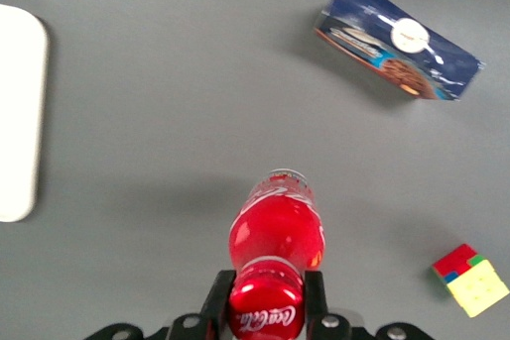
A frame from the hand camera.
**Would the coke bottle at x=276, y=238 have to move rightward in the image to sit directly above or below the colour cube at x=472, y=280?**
Yes.

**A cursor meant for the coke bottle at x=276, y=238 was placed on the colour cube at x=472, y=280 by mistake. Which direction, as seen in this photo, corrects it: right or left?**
Left.

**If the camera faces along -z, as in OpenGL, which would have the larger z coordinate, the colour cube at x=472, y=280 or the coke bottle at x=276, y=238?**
The coke bottle.

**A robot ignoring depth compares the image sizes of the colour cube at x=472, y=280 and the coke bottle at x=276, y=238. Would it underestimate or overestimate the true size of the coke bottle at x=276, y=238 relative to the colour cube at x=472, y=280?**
Overestimate.

